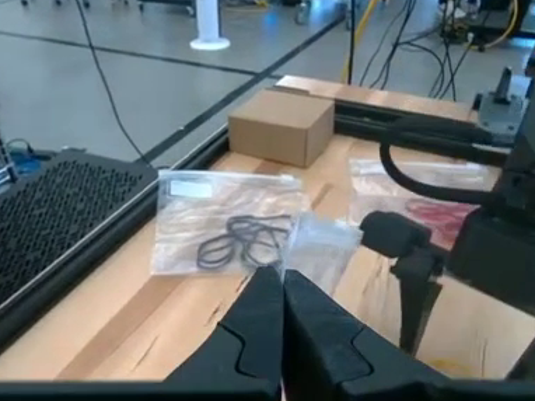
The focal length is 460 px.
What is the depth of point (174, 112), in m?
2.607
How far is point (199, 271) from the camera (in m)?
0.414
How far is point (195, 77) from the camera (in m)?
3.064
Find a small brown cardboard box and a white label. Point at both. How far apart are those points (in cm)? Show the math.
Small brown cardboard box: pixel (282, 124), depth ≈ 54.6 cm
White label: pixel (182, 188), depth ≈ 49.5 cm
Offset in the image plane ≈ 13.9 cm
Depth offset = 54.6 − 49.5 = 5.1 cm
Distance = √(offset in the image plane² + depth offset²) = √(13.9² + 5.1²) = 14.8 cm
